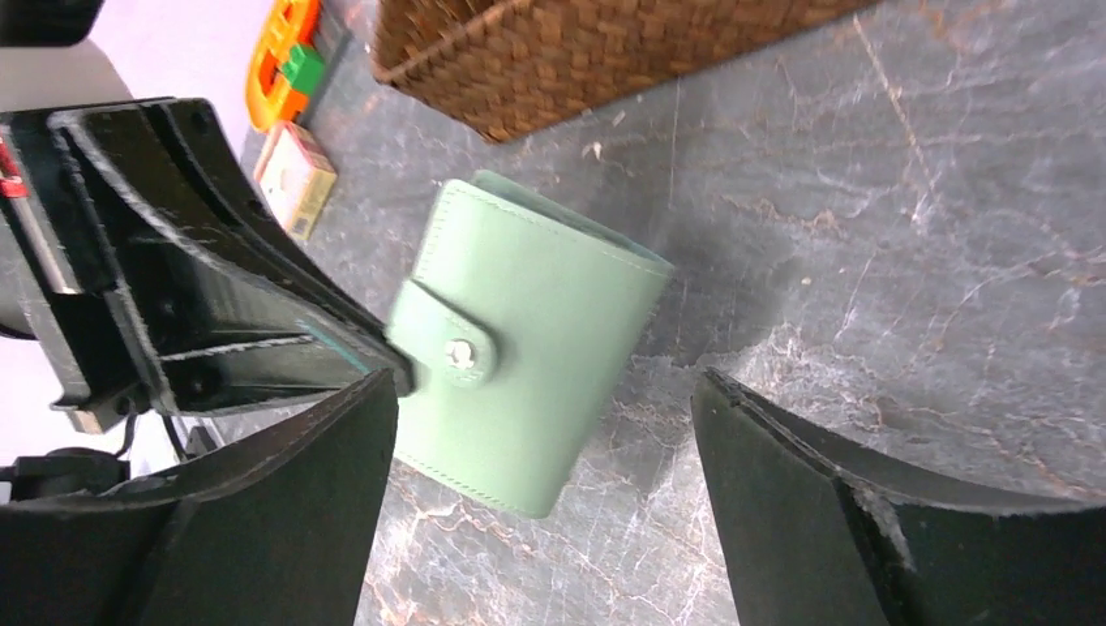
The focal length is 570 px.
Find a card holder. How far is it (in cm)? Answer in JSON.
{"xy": [531, 287], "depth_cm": 18.0}
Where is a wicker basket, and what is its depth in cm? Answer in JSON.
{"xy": [513, 64], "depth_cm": 24.5}
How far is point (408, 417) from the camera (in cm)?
19.8
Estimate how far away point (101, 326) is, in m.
0.178
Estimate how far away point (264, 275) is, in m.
0.178
